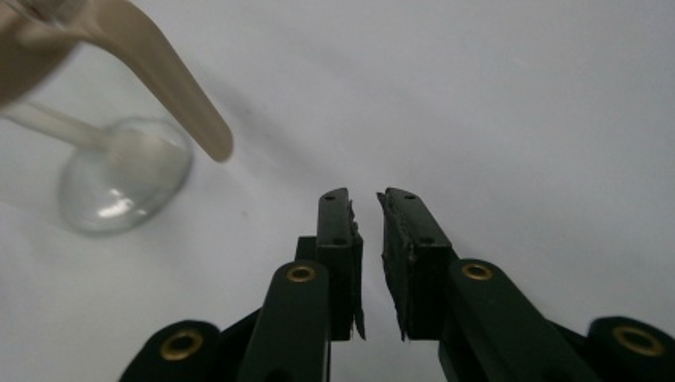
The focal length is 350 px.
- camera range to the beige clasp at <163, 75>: 0.111 m
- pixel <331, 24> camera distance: 0.215 m
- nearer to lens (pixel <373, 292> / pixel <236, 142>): pixel <373, 292>
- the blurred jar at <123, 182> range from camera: 0.176 m
